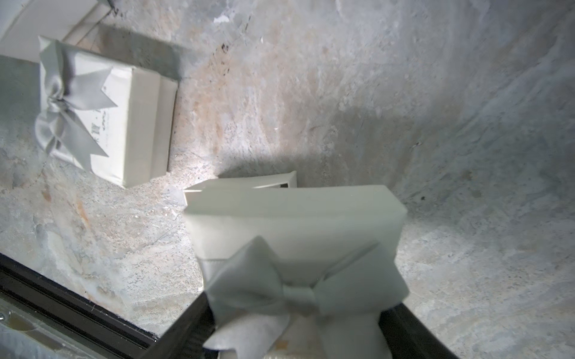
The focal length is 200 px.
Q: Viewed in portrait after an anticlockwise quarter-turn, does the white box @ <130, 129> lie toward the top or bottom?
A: bottom
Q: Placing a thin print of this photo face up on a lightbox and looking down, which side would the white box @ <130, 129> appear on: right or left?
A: left
